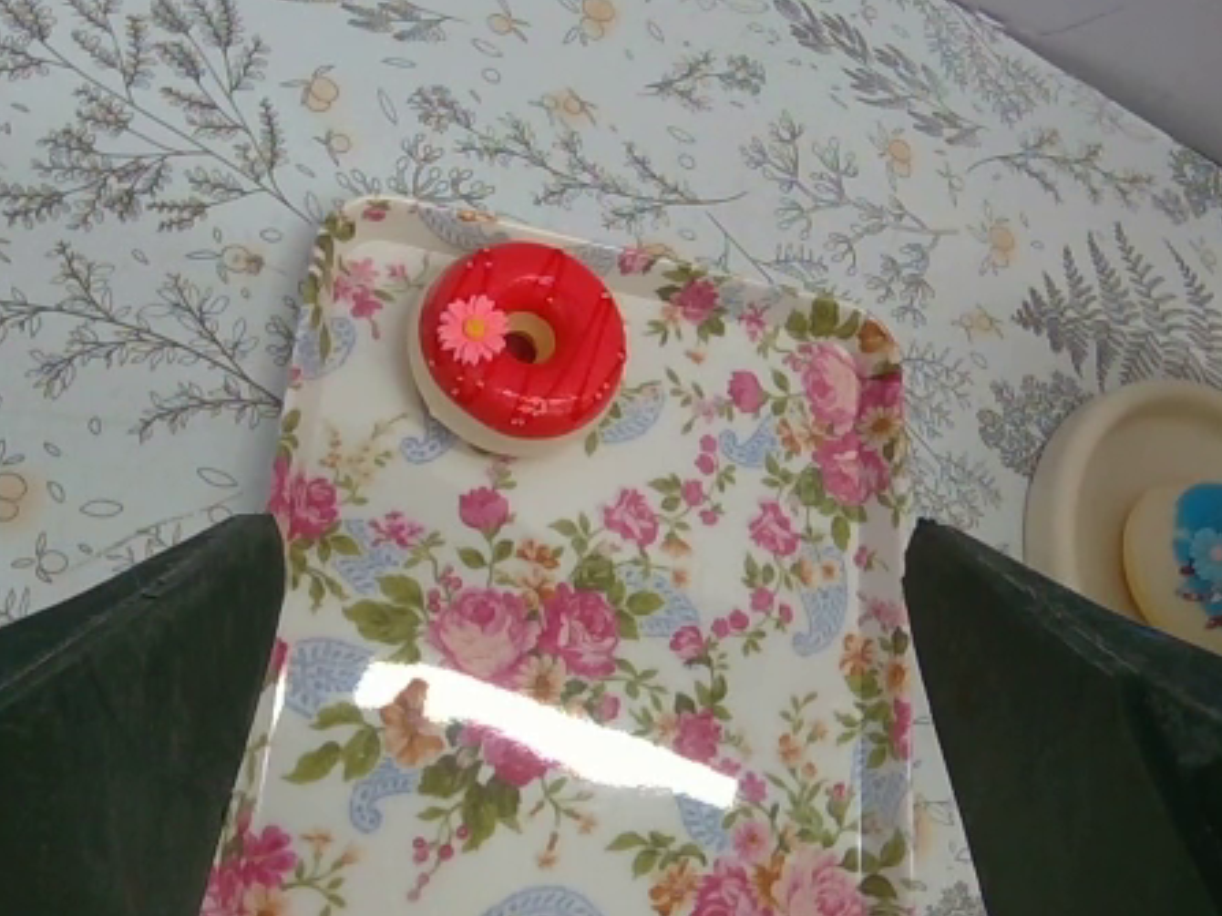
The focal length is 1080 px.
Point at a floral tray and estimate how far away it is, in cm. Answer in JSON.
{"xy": [575, 802], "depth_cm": 32.0}
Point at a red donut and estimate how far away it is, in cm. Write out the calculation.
Location: (520, 332)
Edge pixels: (425, 393), (614, 299)
Size in the image = √((614 − 425)² + (393 − 299)²) = 211 px
Real size ≈ 6.6 cm
Depth = focal length × real size / size in the image = 1080 × 6.6 / 211 = 33.8 cm
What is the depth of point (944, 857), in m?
0.363
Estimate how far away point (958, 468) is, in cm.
41.2
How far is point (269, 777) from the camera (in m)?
0.293
